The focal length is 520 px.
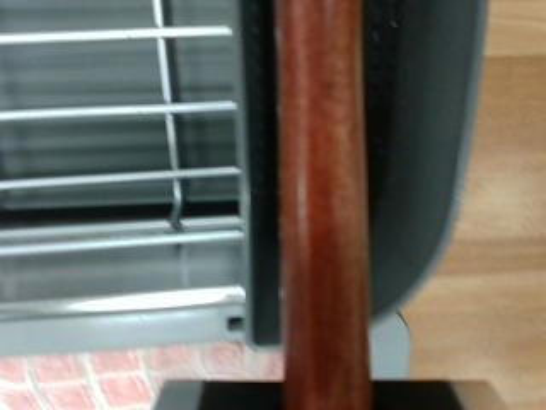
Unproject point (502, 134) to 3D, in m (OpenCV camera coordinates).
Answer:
(0.122, -0.039, 0.290)

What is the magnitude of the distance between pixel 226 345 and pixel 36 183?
0.359 feet

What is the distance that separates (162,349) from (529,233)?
0.749 ft

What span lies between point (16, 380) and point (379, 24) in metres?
0.201

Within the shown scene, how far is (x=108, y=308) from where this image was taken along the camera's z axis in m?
0.177

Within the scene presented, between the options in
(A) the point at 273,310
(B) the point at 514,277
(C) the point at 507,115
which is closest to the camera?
(A) the point at 273,310

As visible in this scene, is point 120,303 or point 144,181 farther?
point 144,181

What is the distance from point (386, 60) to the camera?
0.617 feet

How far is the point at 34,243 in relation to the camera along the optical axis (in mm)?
207

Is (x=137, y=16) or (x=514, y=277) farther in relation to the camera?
(x=514, y=277)

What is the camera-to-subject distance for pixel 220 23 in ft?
0.728

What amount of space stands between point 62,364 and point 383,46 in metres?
0.174

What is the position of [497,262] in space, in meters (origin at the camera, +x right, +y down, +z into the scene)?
(0.133, 0.036, 0.324)

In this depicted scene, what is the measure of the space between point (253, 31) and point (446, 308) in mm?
256

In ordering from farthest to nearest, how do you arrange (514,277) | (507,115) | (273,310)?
(514,277) → (507,115) → (273,310)

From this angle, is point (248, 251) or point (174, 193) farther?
point (174, 193)

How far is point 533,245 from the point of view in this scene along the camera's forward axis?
321mm

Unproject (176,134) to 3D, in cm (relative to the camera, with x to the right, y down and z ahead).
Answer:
(-4.7, -3.1, 23.4)

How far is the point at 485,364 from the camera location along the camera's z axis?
0.357 m

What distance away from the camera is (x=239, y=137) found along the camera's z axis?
121mm

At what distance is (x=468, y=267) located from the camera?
0.323m

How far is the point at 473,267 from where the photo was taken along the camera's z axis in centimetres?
32.4

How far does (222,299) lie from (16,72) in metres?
0.140
